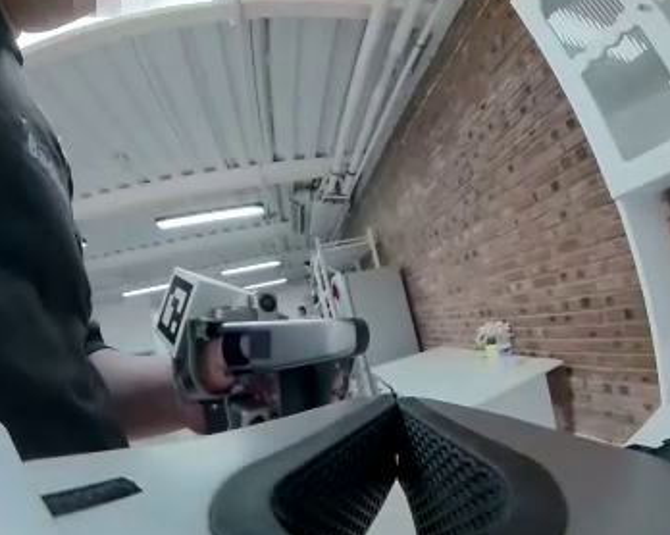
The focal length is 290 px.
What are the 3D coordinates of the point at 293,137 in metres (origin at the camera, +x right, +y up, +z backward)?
(-0.456, 1.311, -2.849)

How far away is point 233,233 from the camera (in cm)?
451.8

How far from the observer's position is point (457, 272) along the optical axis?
5.785 feet

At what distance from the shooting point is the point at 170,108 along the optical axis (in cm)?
208.6

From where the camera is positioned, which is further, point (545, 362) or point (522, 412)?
point (545, 362)

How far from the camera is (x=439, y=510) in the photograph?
7.5 cm

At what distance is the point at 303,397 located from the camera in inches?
9.11

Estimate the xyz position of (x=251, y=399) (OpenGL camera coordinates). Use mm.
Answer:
(-72, -109, -237)

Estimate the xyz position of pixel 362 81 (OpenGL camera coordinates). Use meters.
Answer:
(0.133, 1.156, -1.616)

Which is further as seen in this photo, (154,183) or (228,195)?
(228,195)

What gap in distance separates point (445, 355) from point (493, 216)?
40.60 inches

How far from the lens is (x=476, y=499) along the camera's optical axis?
0.061m

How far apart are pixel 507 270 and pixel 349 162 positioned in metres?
1.960

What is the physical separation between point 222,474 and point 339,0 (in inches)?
72.05

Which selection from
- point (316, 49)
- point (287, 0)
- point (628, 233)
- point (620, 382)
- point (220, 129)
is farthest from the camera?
point (220, 129)

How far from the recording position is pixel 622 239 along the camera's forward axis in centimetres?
64.9

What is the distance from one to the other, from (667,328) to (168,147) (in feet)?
11.279

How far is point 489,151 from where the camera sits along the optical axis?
121.7cm

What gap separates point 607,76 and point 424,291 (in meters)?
2.058

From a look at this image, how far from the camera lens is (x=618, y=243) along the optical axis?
2.186ft

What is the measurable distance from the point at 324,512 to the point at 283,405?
0.544 ft

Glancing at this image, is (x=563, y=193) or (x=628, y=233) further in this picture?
(x=563, y=193)

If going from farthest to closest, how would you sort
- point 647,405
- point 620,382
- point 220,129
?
point 220,129
point 620,382
point 647,405
